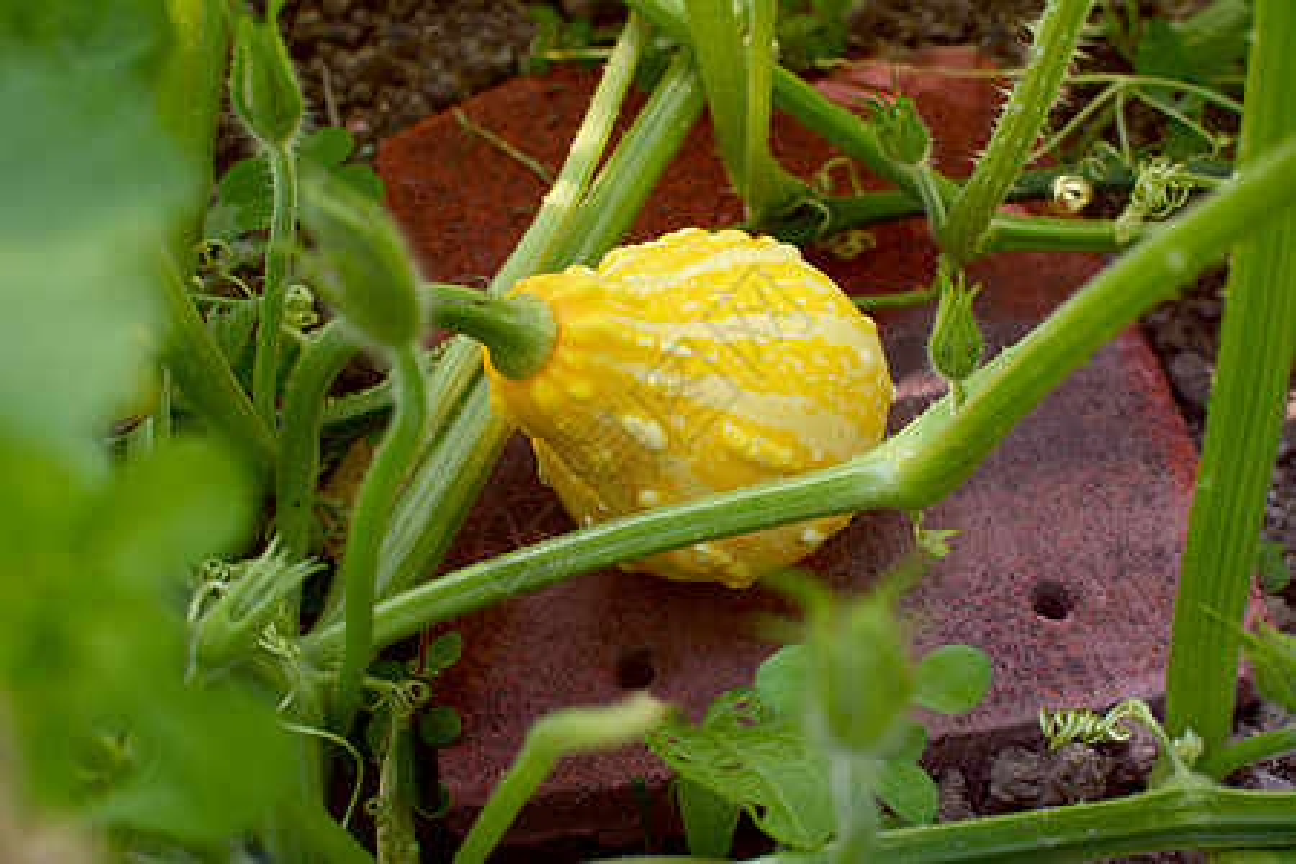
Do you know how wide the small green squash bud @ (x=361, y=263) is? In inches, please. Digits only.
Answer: 0.7
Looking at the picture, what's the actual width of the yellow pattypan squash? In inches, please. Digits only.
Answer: 3.4
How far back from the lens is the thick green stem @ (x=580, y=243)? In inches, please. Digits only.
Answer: 24.2
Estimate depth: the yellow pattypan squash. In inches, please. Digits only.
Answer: 21.3
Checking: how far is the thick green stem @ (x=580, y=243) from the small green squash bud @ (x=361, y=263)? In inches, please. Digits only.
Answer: 8.8
